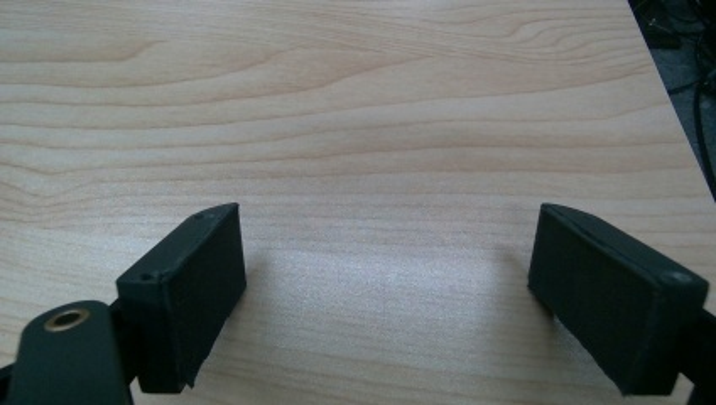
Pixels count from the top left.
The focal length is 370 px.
**What's the range from the camera to the point at x=274, y=299 (mm)? No need to be exact. Leave out the unit.**
100

**Which one's further back, the point at x=298, y=367 or the point at x=615, y=380?**
point at x=298, y=367

**distance from camera to the point at x=235, y=368 (mm)? No need to be exact. Leave out the unit.**
92

**the camera and the point at x=588, y=218 less than 40 mm apart?**
No

**The point at x=615, y=380 and the point at x=588, y=218: distance (mm)? No need to be exact. Leave out the unit.**
32

**please estimate depth for the point at x=59, y=220
[mm] No need to be exact. Leave out the unit.**
111

